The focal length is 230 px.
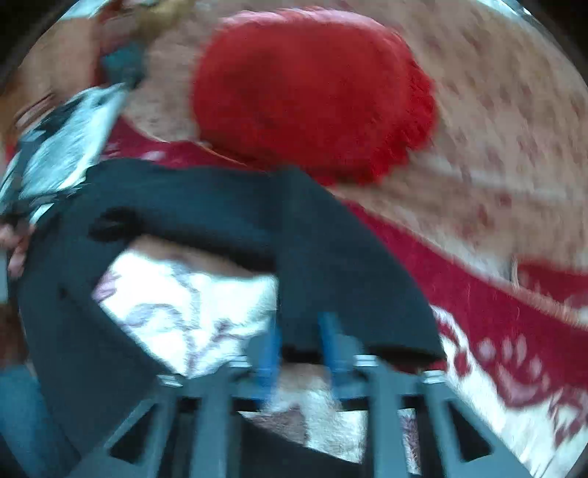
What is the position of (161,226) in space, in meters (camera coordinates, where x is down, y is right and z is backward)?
(-0.027, -0.115, -0.170)

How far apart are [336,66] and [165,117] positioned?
0.54m

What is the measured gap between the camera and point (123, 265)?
0.16 m

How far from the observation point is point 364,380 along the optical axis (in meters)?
0.07

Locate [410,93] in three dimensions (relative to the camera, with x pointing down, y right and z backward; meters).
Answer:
(-0.211, 0.148, -0.207)

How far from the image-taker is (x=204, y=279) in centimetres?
15.8

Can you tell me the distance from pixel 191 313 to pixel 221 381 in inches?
3.35

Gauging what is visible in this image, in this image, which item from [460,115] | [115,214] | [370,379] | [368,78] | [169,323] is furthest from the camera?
[460,115]

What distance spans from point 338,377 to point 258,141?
0.32 m

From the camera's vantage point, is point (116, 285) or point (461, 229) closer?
point (116, 285)

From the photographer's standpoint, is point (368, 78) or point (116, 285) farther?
point (368, 78)

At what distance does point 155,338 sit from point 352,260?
146 millimetres

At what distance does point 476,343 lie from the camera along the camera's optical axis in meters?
0.13

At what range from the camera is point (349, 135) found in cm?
25.4

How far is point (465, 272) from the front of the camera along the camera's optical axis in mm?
189

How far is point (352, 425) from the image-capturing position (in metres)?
0.10

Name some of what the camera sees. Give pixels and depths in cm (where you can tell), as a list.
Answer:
- black pant leg (331, 265): 14.9 cm
- pants (74, 313)

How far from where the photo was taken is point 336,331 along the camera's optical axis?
0.336 feet
